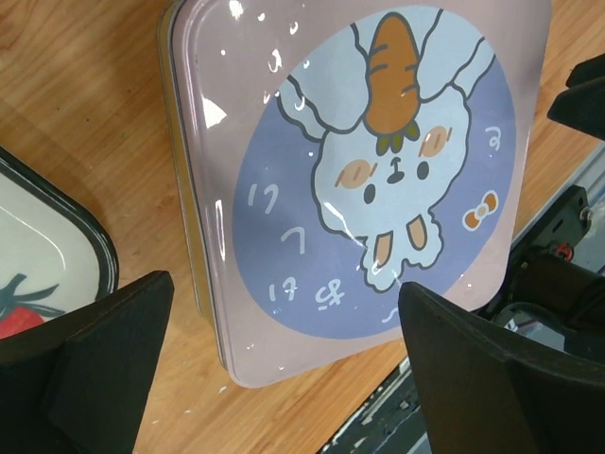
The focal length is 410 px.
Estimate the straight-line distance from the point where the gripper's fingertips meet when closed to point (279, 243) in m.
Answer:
0.031

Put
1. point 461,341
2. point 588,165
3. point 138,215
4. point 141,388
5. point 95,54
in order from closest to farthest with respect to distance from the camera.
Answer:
point 461,341, point 141,388, point 95,54, point 138,215, point 588,165

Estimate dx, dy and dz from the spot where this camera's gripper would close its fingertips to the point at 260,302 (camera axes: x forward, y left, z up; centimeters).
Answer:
(3.7, 1.2, -1.4)

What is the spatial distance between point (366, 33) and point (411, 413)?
0.375 m

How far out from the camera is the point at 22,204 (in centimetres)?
16.9

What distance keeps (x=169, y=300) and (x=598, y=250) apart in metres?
0.518

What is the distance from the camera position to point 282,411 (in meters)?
0.315

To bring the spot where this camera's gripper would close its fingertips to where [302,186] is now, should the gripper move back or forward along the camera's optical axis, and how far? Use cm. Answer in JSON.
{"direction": "forward", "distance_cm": 2.2}

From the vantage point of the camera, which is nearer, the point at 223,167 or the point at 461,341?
the point at 461,341

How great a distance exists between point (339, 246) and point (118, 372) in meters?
0.118

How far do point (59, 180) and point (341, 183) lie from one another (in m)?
0.128

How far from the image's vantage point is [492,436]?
0.264 feet

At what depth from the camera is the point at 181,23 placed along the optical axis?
0.406ft

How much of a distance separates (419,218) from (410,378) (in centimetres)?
23.3

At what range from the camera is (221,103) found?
137 millimetres

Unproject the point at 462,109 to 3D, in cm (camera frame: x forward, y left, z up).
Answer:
(19.8, -7.6, 5.6)

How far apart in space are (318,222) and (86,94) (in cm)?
11.6

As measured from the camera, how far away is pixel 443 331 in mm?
105

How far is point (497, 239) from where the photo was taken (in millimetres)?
245

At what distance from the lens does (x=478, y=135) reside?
0.209 metres

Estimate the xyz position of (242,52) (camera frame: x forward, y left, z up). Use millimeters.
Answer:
(133, 20, 57)

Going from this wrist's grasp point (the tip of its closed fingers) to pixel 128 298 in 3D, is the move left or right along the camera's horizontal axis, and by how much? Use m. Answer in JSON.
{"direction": "left", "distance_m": 0.040}

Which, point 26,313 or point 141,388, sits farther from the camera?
point 26,313

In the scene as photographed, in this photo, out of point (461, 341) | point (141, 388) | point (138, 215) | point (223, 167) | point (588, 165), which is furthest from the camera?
point (588, 165)

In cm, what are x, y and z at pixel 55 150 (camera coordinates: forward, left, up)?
(17.5, 10.9, 3.4)

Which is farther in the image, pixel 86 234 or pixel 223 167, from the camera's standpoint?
pixel 86 234

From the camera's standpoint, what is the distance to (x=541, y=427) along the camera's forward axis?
6.6cm
